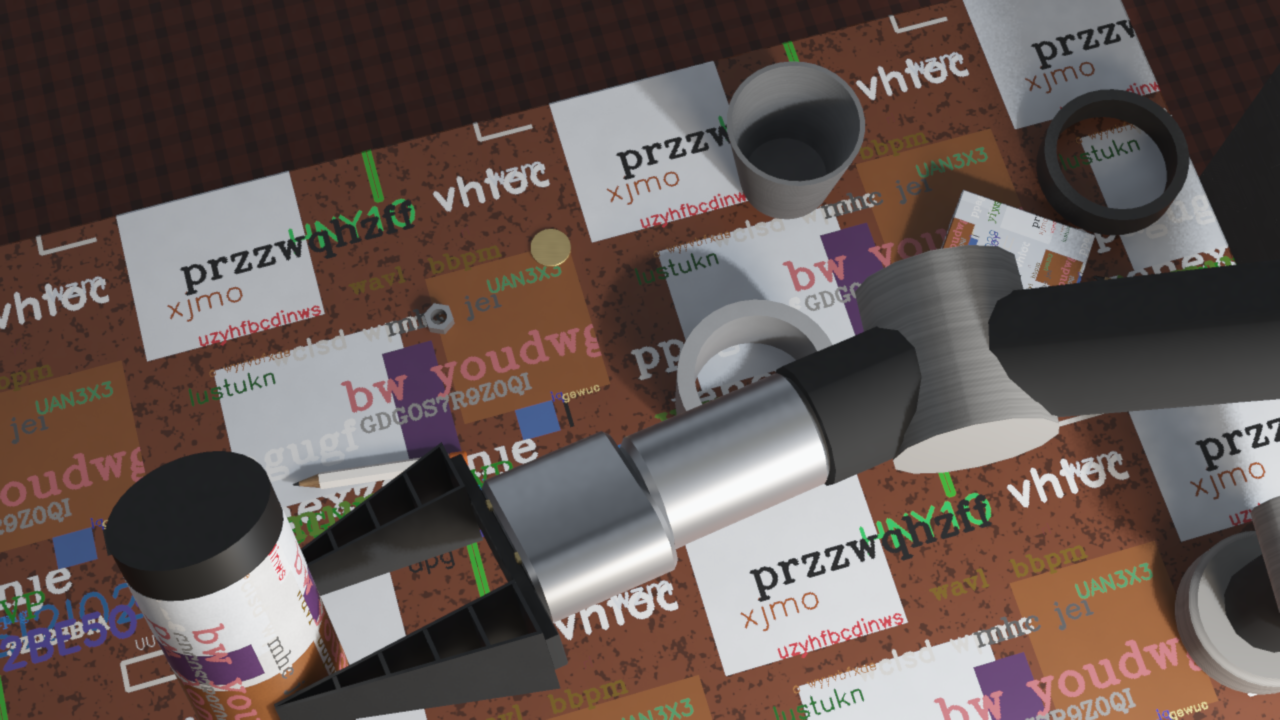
**Question:** Straight-line distance, the cup @ (793, 136) to the pencil @ (361, 474) (cm)? Reply in plain English.
**Answer:** Estimated: 34.8cm.

**Question:** Straight-line distance, the spot at pixel (712, 182) to the coin @ (550, 248) (cm)? Reply in plain English.
**Answer:** Estimated: 11.3cm.

**Question:** Straight-line distance, the spot at pixel (567, 631) to the spot at pixel (1217, 632) (cm)? Reply in plain English.
**Answer:** Estimated: 37.1cm.

**Question:** Straight-line distance, the spot at pixel (1104, 421) to the spot at pixel (1050, 162) (cm)? Reply in plain English.
**Answer:** Estimated: 16.6cm.

